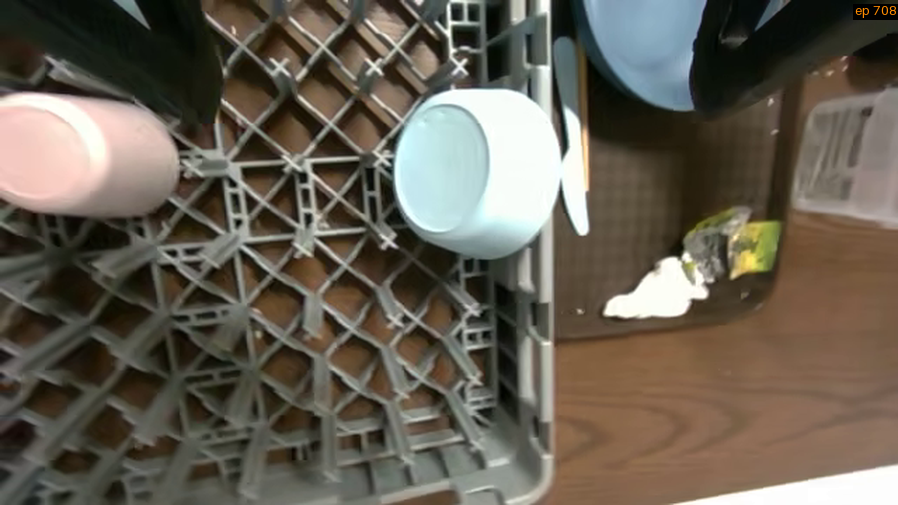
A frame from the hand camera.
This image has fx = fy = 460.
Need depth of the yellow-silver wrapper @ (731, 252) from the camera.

About 46.5 centimetres.

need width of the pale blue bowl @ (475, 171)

Just about 11.0 centimetres.

